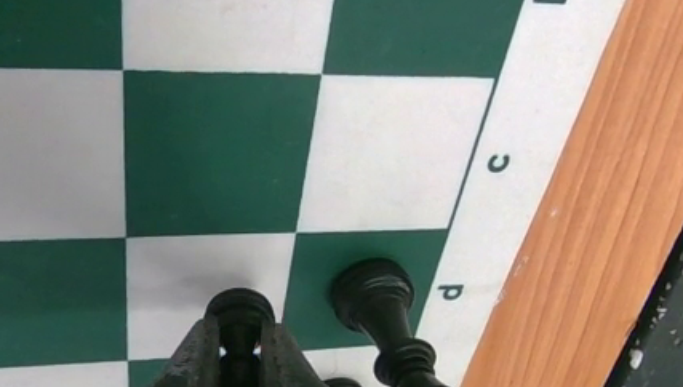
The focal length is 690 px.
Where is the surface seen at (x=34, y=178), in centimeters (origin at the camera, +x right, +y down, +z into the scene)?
(-5.9, -0.3, 12.7)

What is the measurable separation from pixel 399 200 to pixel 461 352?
0.058 metres

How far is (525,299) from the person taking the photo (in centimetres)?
18.9

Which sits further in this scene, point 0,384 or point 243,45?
point 0,384

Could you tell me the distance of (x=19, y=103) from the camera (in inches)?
4.67

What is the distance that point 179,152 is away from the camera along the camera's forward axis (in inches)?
5.26

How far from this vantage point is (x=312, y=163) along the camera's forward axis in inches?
5.69

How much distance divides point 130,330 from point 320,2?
0.084 m

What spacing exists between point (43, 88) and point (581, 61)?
0.105 metres

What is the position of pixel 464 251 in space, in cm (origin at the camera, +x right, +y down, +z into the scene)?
(2.9, 1.4, 17.1)

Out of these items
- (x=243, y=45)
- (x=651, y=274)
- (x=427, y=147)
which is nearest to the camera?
(x=243, y=45)

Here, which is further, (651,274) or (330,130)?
(651,274)

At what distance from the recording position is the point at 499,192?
163 millimetres

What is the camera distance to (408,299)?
0.540ft

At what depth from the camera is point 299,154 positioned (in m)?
0.142

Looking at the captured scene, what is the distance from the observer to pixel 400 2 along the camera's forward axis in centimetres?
13.1

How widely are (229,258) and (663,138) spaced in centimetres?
10.3

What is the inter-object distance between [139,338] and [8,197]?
0.048 meters

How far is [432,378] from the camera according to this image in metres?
0.140

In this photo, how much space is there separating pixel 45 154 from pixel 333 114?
0.184 ft

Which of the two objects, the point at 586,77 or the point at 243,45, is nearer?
the point at 243,45

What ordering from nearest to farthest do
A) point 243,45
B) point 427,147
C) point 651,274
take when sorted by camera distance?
point 243,45 → point 427,147 → point 651,274

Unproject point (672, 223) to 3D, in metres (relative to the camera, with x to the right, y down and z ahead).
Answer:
(0.083, 0.008, 0.188)
